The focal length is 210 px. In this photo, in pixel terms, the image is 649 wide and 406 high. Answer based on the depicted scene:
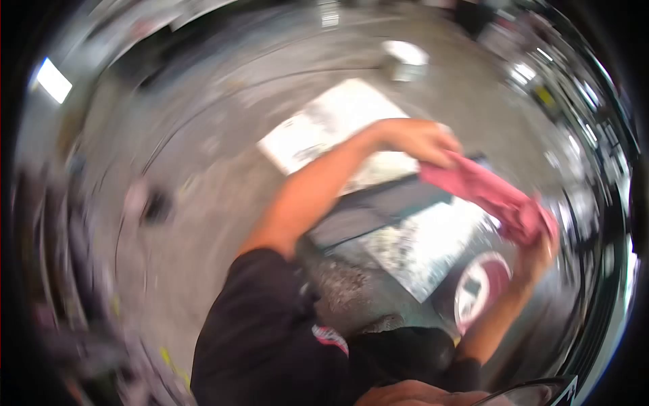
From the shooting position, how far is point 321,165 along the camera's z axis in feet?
0.928

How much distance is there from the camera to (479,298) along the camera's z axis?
22.58 inches

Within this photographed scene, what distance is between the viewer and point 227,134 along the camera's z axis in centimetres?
83.6

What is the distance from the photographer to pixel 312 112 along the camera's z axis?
0.603 metres

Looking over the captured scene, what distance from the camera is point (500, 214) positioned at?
22.4 cm

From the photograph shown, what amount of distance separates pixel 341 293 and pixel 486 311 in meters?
0.484

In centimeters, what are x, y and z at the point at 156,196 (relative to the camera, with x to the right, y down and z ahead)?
(-72.1, -4.6, 64.3)

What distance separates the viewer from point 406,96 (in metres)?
0.880

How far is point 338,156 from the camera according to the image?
280 mm

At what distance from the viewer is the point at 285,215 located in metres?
0.293

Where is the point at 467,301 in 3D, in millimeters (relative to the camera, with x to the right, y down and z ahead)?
(500, 340, 572)

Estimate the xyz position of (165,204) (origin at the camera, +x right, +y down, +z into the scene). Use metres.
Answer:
(-0.707, -0.012, 0.687)

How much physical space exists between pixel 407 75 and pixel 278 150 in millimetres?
784

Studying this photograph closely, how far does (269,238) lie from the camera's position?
0.265m

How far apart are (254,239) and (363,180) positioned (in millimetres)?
370
